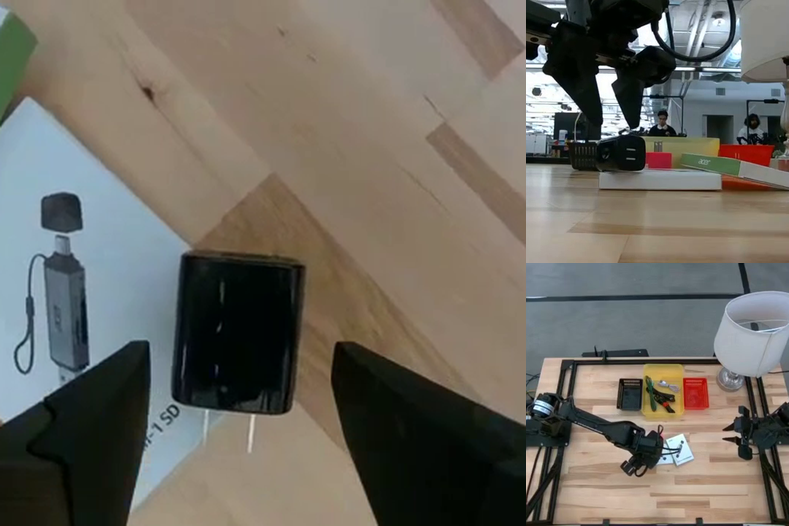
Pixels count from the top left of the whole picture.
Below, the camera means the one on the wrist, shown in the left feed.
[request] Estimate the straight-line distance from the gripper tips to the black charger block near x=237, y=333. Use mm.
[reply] 13 millimetres.
